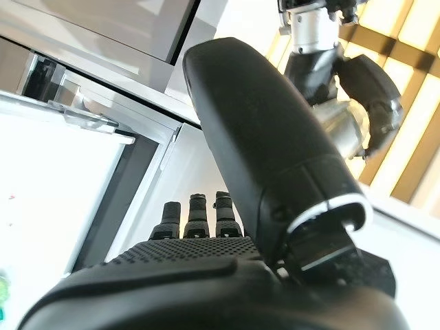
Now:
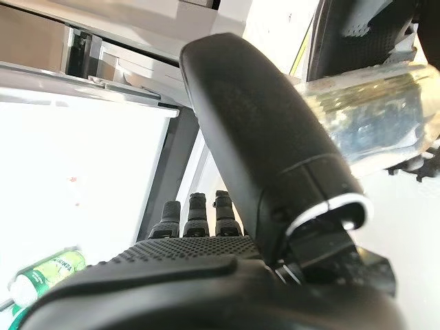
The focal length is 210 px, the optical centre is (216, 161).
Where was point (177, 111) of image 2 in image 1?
[133, 138]
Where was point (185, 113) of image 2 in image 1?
[141, 141]
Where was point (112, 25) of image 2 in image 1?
[79, 59]
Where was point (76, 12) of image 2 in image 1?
[45, 43]
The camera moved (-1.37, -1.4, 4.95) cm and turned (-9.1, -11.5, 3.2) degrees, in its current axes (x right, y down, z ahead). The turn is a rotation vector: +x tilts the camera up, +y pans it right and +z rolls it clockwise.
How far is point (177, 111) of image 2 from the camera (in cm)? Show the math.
Same point in image 1: (133, 138)
Lens distortion: small
Corrected for the turn = (133, 138) rotated by (9.1, 11.5, -3.2) degrees = (175, 109)
Parallax in x = 175 − 177 = -2 px, too small to triangulate
Estimated depth ≈ 36.6 cm
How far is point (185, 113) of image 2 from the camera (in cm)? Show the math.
Same point in image 1: (141, 141)
Lens distortion: small
Corrected for the turn = (141, 141) rotated by (9.1, 11.5, -3.2) degrees = (183, 111)
Parallax in x = 183 − 185 = -2 px, too small to triangulate
Estimated depth ≈ 38.0 cm
